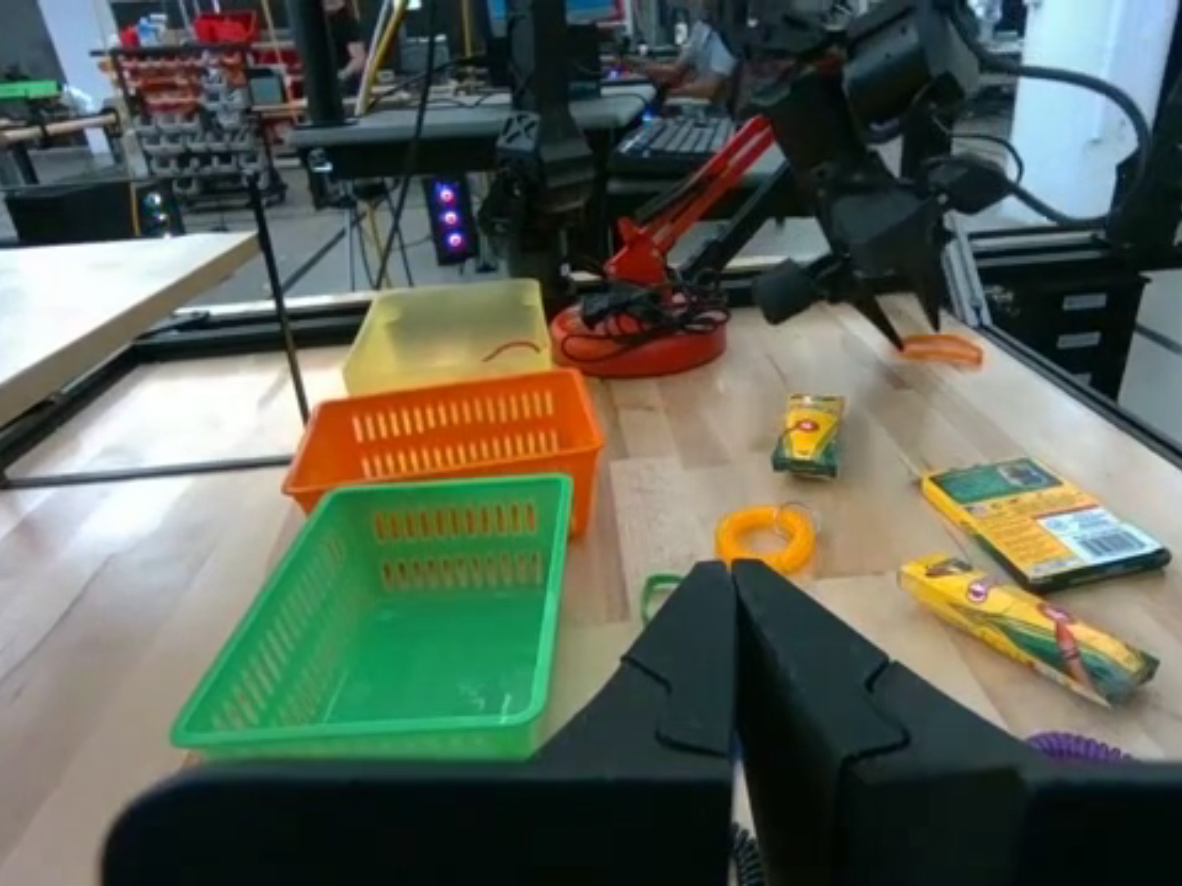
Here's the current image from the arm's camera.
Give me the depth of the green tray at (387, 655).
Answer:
345 millimeters
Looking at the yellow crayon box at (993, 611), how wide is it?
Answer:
25 millimeters
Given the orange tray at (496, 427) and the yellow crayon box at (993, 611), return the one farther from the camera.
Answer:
The orange tray
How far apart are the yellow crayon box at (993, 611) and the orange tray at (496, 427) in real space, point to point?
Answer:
292 millimeters
